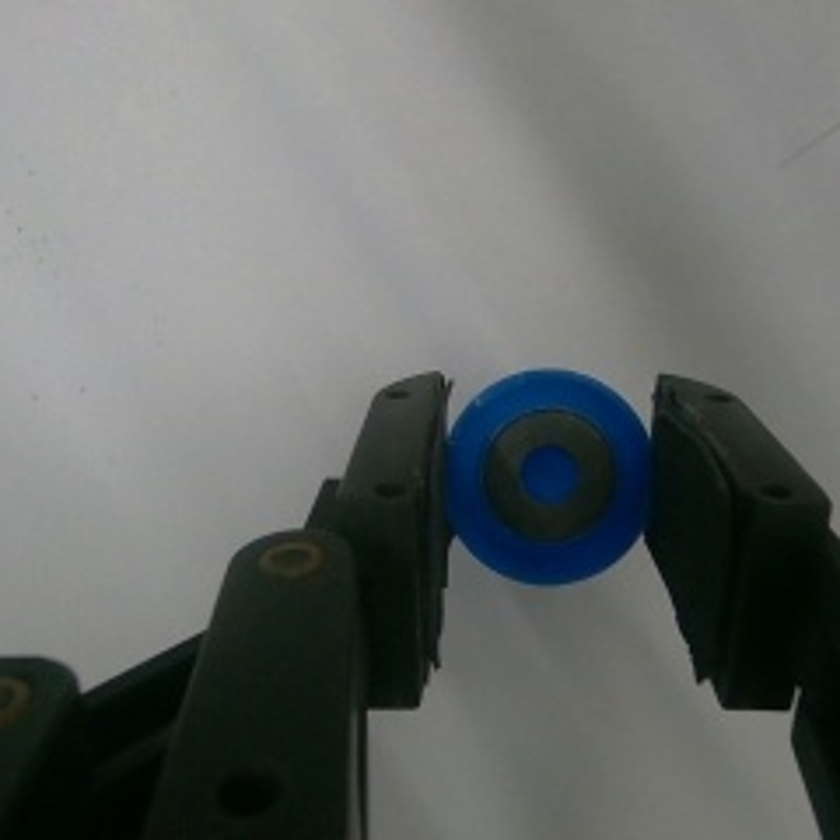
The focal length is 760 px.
**Question:** Determine whether the small blue wheel located at x=547, y=442 is wider than 0.01 m.
[A] Yes
[B] No
**Answer:** A

